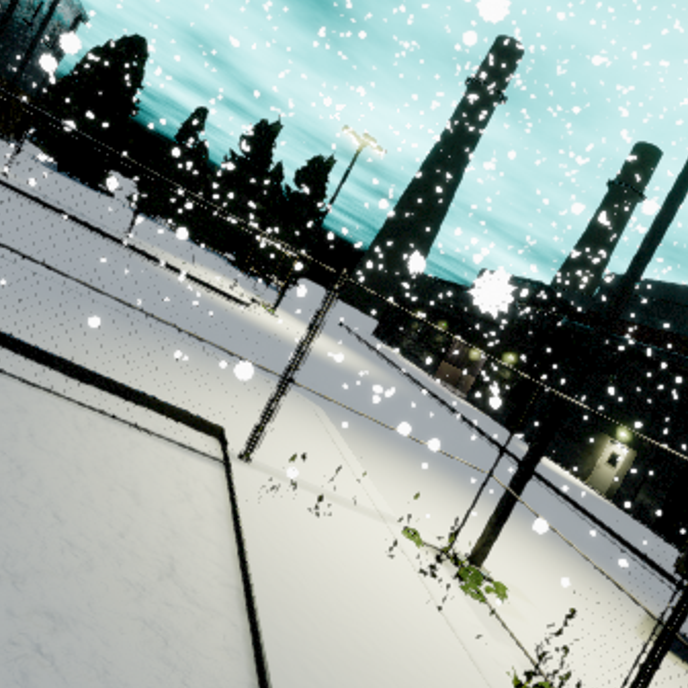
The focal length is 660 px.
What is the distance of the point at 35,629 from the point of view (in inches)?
172

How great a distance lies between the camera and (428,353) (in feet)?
178

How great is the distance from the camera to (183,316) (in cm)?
1972

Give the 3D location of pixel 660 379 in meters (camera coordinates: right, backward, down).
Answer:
(15.26, -30.91, 1.69)

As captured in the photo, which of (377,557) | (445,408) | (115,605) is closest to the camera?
(115,605)

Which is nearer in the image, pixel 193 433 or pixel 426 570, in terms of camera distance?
pixel 426 570

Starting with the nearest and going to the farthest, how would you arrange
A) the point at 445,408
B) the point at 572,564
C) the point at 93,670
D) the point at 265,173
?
the point at 93,670, the point at 572,564, the point at 445,408, the point at 265,173

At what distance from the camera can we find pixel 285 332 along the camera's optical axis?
97.2ft

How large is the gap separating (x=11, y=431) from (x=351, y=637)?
3964mm

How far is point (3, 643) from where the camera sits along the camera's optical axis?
13.5 ft

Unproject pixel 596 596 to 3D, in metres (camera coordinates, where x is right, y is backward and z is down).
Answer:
(5.04, -12.93, 5.00)

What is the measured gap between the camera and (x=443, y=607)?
7.62 meters

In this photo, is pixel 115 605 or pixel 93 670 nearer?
pixel 93 670

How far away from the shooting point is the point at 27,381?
26.9 feet

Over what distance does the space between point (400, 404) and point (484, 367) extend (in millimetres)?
20579

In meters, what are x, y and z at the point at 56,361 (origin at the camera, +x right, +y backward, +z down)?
(-4.01, -9.40, 0.23)

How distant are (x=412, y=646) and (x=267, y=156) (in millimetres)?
57794

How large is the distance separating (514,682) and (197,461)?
179 inches

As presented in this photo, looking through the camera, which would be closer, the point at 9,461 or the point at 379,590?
the point at 9,461

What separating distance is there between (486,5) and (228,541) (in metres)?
5.57

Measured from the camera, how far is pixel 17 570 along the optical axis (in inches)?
190

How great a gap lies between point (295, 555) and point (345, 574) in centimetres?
62

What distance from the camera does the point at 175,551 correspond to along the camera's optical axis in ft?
20.3
